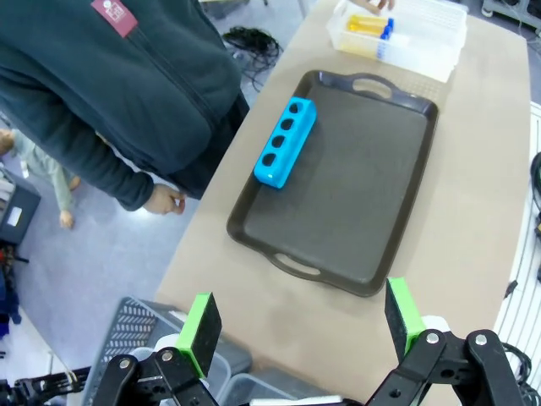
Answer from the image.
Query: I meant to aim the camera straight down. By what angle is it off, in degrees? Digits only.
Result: 24
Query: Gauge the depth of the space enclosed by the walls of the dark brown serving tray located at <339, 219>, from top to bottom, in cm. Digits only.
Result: 2.4
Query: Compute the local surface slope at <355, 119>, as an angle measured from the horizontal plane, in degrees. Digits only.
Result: 1
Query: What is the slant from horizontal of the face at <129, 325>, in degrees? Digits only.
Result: 87
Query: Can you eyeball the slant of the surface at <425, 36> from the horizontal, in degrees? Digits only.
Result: 3
